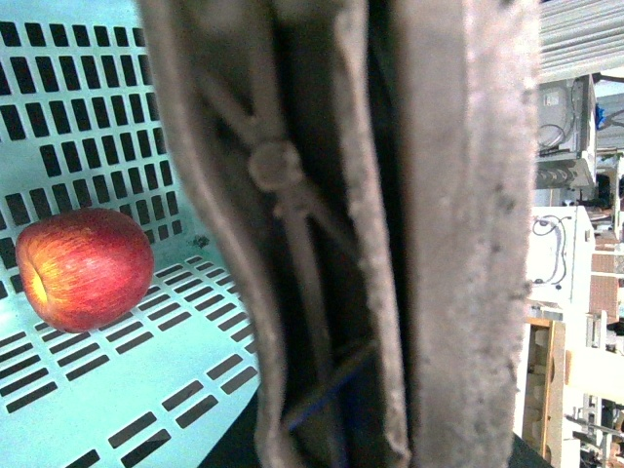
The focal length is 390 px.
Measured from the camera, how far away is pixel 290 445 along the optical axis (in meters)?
0.058

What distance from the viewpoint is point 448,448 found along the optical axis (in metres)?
0.057

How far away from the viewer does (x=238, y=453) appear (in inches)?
2.21

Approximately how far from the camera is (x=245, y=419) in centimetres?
6.3
